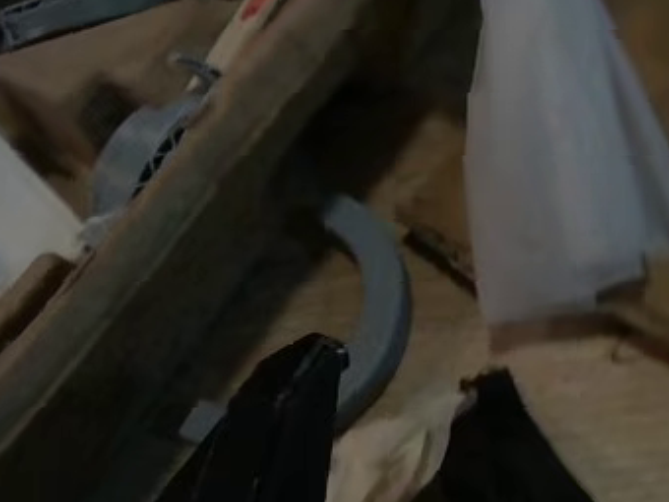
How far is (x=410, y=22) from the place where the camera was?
194mm

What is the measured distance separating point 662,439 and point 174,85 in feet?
0.43

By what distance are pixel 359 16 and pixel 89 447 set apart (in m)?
0.10

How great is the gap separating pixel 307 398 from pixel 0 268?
0.12 meters

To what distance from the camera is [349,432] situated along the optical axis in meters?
0.16

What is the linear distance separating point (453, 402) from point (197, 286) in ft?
0.19

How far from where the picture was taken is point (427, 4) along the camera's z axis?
0.20 metres

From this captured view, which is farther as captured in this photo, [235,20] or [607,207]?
[235,20]

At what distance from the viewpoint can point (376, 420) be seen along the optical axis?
0.522 feet

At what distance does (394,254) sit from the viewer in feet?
0.58

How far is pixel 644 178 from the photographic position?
0.494 ft

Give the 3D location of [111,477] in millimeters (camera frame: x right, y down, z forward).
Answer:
(-46, 47, 175)

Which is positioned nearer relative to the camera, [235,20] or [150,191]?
[150,191]

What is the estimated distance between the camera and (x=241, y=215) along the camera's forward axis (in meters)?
0.17

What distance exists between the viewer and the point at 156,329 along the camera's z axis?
6.50 inches

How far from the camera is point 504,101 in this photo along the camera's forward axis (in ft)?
0.51

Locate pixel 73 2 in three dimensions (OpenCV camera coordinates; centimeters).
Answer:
(-6.6, -6.3, 21.6)

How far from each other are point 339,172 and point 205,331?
0.165ft

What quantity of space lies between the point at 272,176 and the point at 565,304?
0.222 feet

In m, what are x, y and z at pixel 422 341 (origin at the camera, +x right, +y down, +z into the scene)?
(0.019, 0.019, 0.168)
